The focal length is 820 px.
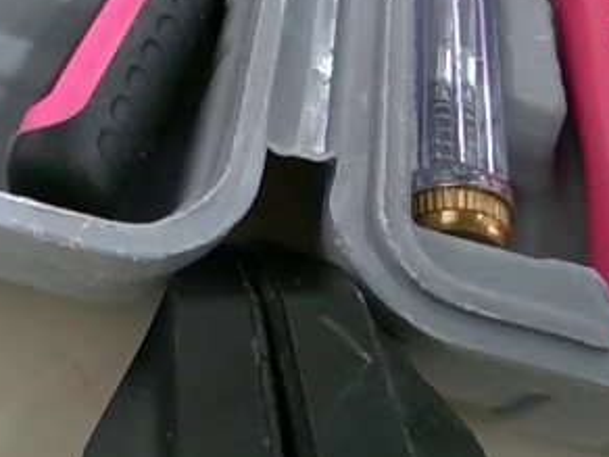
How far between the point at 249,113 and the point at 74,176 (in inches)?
0.83

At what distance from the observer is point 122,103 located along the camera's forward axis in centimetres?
8.4

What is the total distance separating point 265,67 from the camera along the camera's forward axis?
94 mm

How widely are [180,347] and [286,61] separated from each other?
4.0 cm

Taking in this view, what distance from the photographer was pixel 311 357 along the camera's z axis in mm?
70

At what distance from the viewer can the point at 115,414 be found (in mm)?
73

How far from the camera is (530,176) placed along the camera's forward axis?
12.0 centimetres

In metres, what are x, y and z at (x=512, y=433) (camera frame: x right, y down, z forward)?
(0.024, 0.024, 0.104)

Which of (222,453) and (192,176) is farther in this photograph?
(192,176)

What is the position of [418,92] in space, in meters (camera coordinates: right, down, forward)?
(0.015, -0.018, 0.110)

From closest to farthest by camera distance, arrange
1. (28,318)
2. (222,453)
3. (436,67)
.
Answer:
(222,453) < (28,318) < (436,67)

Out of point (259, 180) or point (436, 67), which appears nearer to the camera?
point (259, 180)

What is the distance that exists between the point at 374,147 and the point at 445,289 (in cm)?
1.8

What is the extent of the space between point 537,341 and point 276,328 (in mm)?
29

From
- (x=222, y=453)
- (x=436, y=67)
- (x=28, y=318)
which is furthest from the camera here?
(x=436, y=67)

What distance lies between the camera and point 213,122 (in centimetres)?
9.2

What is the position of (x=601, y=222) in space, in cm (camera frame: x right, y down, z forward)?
(3.7, -0.1, 11.1)

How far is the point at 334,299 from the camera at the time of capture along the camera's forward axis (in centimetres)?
7.9

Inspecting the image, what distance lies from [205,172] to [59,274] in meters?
0.02

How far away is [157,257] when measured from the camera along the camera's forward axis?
7.7 centimetres

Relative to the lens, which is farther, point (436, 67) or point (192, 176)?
point (436, 67)

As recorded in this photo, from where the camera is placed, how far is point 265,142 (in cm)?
9.0

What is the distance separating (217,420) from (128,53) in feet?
0.14
